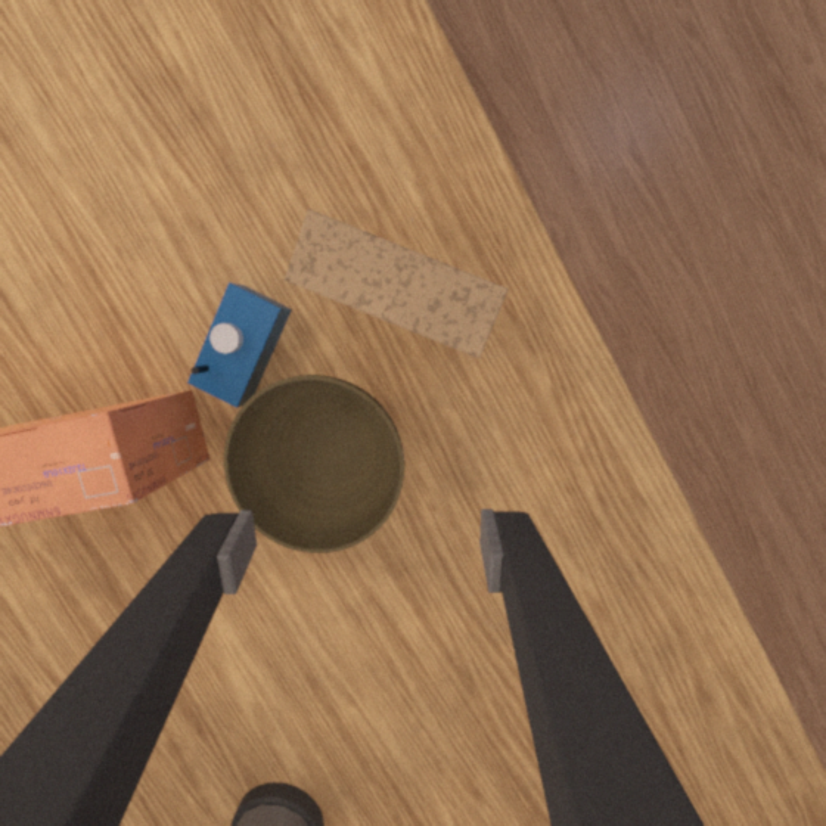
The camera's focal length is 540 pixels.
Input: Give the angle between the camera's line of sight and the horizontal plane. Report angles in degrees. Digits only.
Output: 80
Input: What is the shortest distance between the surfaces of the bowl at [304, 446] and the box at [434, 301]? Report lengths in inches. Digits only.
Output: 2.3
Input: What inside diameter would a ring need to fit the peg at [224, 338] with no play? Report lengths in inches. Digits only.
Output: 0.9
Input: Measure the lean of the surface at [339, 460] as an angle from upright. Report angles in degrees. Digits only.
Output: 90
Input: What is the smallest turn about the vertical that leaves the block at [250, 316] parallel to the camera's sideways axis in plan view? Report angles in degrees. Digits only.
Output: 64
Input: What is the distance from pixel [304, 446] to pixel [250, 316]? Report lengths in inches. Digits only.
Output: 4.7
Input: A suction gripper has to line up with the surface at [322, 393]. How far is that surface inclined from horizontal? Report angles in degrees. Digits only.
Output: 48
